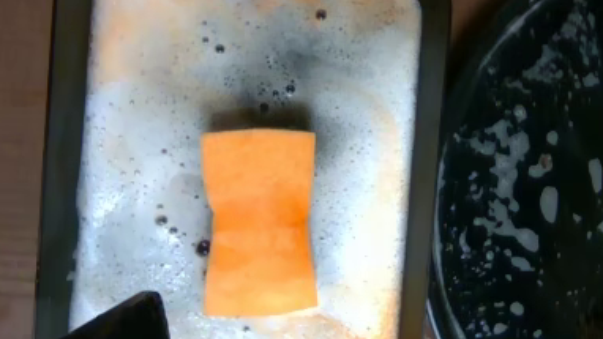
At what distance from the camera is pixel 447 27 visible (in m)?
0.266

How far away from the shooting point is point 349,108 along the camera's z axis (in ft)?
0.930

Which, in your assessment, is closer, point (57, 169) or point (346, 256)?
point (57, 169)

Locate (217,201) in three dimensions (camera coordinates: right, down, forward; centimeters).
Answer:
(-4.0, 1.5, 26.0)

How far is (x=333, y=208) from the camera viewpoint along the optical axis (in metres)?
0.287

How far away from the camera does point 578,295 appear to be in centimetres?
29.5

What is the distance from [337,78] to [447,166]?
0.079m

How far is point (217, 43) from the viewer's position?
27.7 centimetres

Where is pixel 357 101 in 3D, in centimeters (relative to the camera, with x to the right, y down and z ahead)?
(3.2, -3.8, 28.3)

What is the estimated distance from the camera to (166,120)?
0.916 ft

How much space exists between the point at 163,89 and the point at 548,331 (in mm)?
261

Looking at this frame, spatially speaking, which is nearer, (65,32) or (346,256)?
(65,32)

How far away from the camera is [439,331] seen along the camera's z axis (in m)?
0.286

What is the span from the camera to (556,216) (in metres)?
0.290

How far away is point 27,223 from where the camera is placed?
28.7 cm

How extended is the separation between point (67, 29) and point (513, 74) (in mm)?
236

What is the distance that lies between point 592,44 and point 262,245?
222 millimetres

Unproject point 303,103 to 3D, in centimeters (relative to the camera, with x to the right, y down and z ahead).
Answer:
(0.2, -3.7, 28.3)

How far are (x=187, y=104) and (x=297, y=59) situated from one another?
0.063m

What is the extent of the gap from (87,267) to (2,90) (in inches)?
3.92

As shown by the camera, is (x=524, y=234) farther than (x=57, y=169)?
Yes
